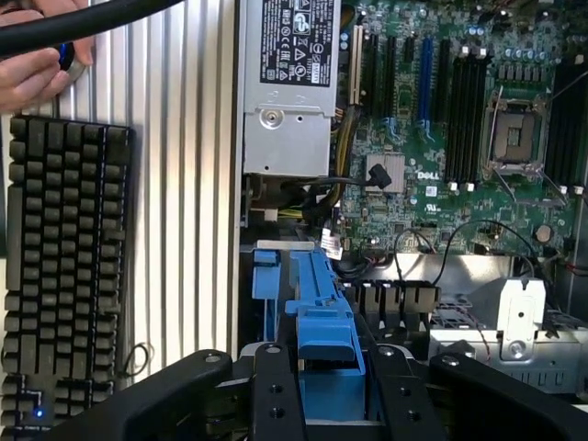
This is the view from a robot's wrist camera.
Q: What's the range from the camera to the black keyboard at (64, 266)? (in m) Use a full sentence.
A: The depth of the black keyboard at (64, 266) is 0.394 meters.
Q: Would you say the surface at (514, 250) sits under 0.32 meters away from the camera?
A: no
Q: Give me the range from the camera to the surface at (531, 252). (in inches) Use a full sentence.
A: From the lens, the surface at (531, 252) is about 17.6 inches away.
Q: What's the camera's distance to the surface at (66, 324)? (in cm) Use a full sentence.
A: The depth of the surface at (66, 324) is 40.3 centimeters.
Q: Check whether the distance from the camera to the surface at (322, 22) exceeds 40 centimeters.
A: no
